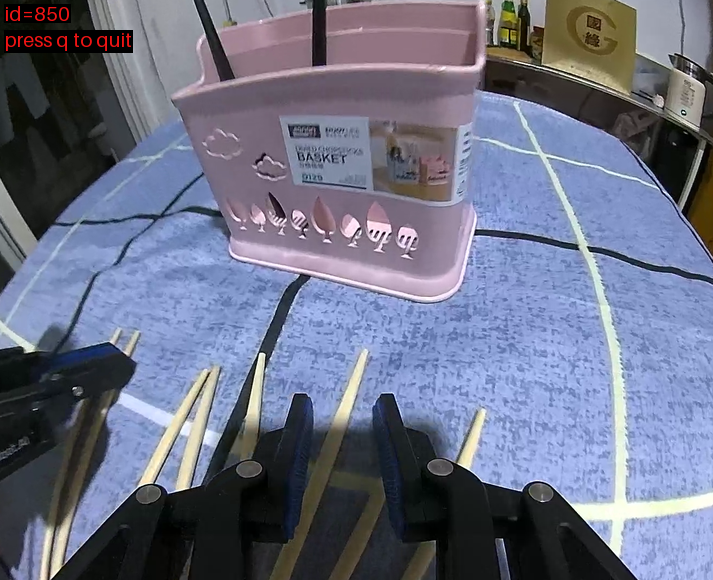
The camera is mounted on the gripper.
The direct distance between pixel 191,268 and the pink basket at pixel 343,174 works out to 12.3 centimetres.
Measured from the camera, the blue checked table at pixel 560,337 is 13.8 centimetres away.
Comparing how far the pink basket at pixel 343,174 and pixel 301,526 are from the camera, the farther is the pink basket at pixel 343,174.
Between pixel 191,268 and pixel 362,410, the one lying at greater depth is pixel 191,268.
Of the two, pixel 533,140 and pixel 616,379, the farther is pixel 533,140.
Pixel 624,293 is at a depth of 15.1 centimetres.
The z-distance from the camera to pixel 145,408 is 13.2 centimetres.
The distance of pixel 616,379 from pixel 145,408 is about 22.9 centimetres.
